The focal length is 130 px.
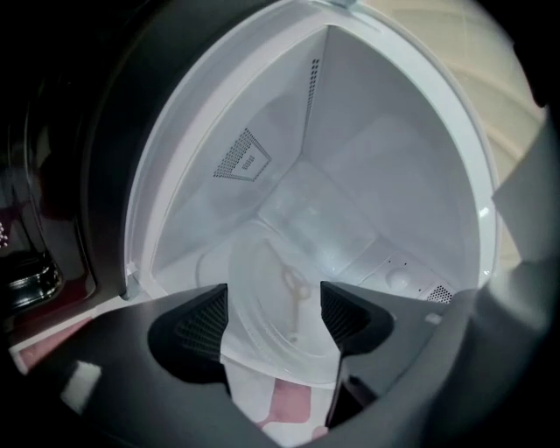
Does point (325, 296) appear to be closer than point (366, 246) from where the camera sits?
Yes

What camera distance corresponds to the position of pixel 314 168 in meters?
0.262

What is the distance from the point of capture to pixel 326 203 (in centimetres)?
28.6

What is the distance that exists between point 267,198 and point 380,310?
0.899ft

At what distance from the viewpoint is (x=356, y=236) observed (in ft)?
0.953

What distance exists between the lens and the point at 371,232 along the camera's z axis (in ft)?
0.885

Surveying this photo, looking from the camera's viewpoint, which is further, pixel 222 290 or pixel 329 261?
pixel 329 261

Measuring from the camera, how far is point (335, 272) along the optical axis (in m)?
0.316

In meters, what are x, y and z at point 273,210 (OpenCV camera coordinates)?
(-0.007, -0.028, 0.302)

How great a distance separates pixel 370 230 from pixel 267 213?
246 mm

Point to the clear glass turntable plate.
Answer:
(281, 297)

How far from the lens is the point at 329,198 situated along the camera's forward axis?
0.921 ft

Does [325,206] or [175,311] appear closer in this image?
[175,311]

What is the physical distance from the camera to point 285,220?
12.11 inches

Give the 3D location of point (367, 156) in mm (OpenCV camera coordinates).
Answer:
(128, -94, 153)

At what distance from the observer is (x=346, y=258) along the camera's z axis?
30.5 cm

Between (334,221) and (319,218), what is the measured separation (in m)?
0.037

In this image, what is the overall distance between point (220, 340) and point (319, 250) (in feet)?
0.956
